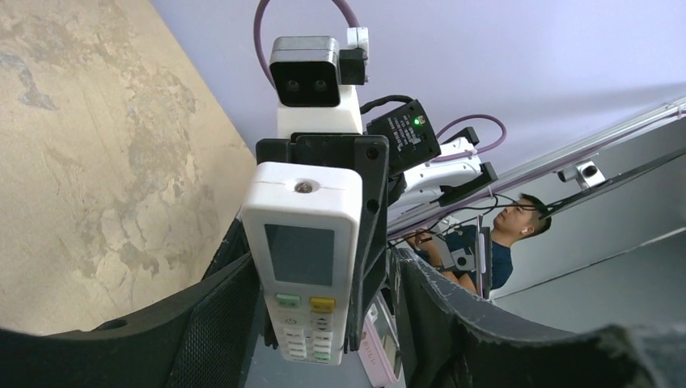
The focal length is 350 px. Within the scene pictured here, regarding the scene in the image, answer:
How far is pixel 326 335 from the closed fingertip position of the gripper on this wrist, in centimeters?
4.1

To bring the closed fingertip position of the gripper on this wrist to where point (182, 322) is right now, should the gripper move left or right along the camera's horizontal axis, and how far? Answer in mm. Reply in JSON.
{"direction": "left", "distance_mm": 28}

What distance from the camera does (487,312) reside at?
0.264 feet

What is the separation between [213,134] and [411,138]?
43.2 cm

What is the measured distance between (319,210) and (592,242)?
3342 millimetres

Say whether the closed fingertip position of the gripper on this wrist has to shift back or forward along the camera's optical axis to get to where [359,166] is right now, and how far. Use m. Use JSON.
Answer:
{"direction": "forward", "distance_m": 0.067}

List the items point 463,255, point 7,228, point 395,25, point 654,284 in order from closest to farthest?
point 7,228, point 395,25, point 463,255, point 654,284

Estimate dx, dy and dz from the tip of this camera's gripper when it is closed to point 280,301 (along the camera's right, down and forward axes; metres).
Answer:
(-0.019, 0.016, -0.013)

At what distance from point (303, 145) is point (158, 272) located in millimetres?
254

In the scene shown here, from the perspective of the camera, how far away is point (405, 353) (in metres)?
0.116

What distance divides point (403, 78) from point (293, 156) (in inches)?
21.19

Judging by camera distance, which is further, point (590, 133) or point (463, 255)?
point (463, 255)

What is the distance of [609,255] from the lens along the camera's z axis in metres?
2.823

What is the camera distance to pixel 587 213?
2647 mm

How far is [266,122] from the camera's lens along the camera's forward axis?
2.459 ft

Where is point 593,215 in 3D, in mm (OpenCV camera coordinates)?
(1887, 142, 2650)

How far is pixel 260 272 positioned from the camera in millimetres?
122

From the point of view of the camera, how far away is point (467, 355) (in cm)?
6.2

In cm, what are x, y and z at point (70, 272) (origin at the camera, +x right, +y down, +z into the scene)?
(-23.2, 6.3, 28.7)

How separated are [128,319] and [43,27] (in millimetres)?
449

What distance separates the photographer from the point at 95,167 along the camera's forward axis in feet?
1.151

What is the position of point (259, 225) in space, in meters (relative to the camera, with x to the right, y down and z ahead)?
(-0.026, 0.008, 0.102)

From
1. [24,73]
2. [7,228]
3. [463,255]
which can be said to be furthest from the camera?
[463,255]

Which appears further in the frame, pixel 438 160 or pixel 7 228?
pixel 438 160

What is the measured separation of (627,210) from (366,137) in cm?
321.0

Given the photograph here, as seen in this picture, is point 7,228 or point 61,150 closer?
point 7,228

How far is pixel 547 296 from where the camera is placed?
289.7 cm
